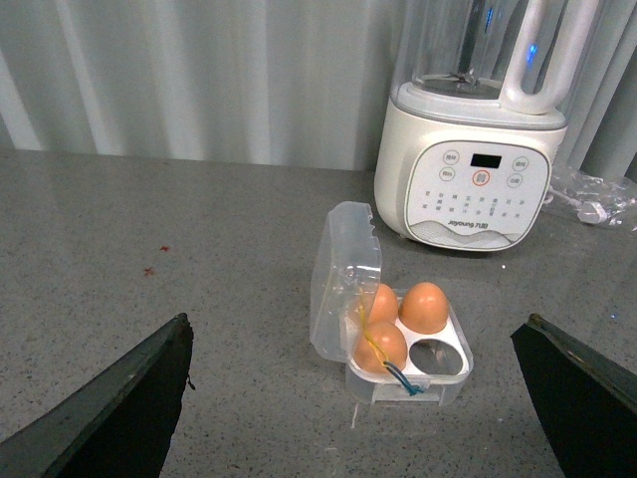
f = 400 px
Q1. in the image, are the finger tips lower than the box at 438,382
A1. no

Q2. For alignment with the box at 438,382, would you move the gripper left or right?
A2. right

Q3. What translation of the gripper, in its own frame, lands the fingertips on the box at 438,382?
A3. right 0.083 m, down 0.173 m, forward 0.132 m

